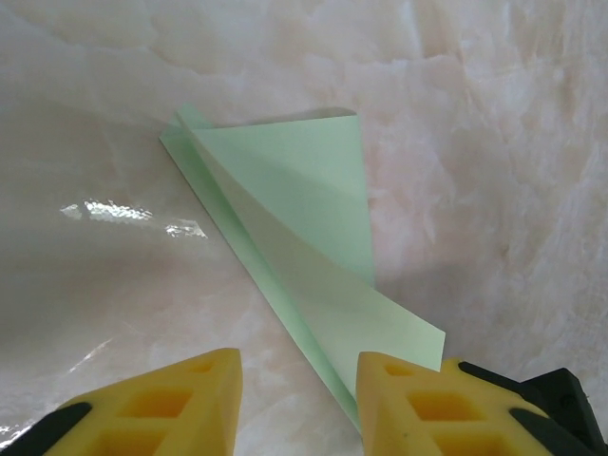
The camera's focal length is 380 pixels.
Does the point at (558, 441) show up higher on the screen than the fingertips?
No.
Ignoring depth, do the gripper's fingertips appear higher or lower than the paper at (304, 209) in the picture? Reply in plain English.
The gripper's fingertips are lower in the picture.
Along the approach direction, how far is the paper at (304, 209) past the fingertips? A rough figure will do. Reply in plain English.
Roughly 63 millimeters.
